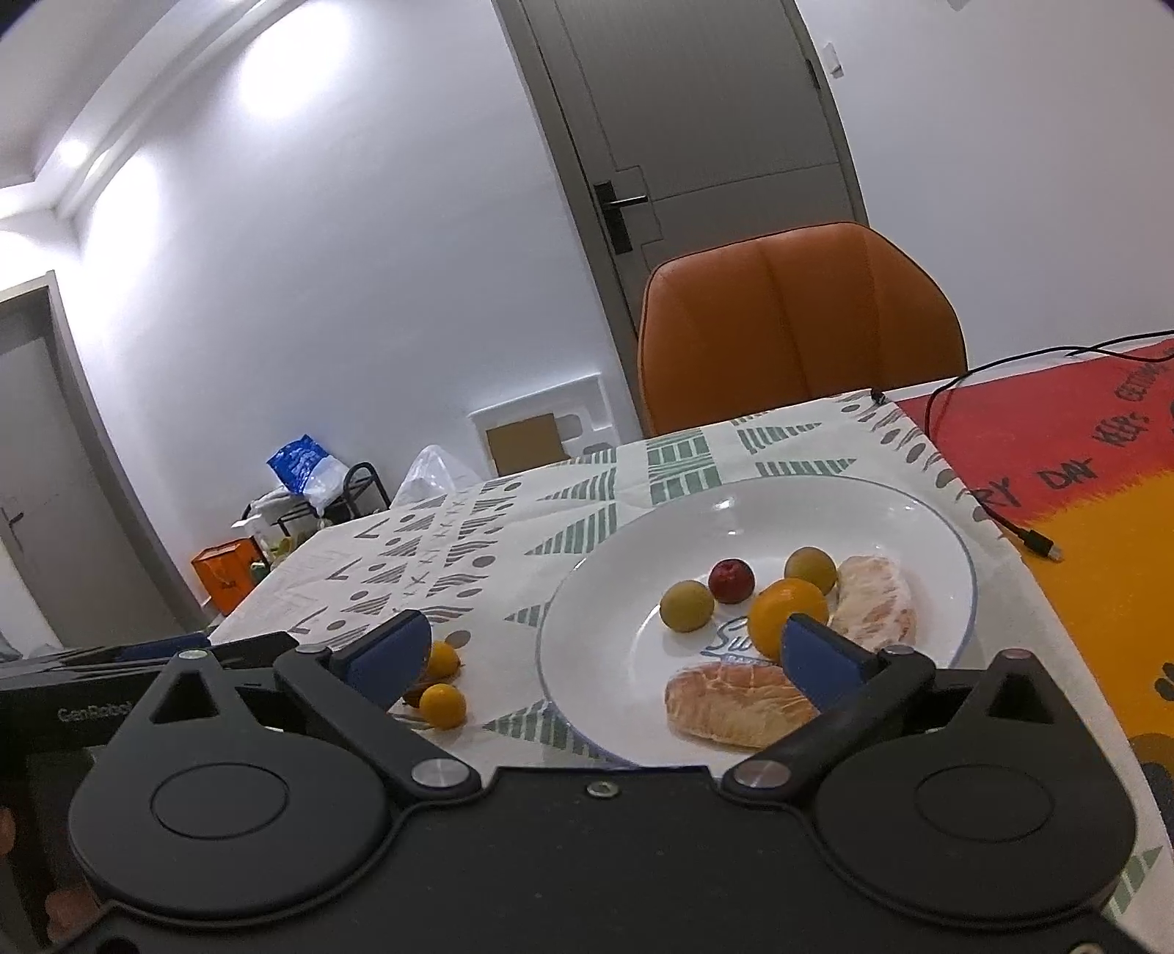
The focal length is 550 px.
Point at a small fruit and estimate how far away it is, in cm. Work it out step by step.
Location: (731, 581)
Opposite edges: (731, 558), (731, 603)
Span in the image = 603 - 558 = 45 px
True span ≈ 2.4 cm
Distance = focal length · true span / span in the image = 550 · 2.4 / 45 = 29.3 cm
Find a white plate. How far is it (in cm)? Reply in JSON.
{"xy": [609, 657], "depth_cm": 26.5}
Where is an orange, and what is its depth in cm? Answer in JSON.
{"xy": [784, 597], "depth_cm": 22.7}
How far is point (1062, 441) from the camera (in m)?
0.310
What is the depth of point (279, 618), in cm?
44.6
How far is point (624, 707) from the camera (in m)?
0.235
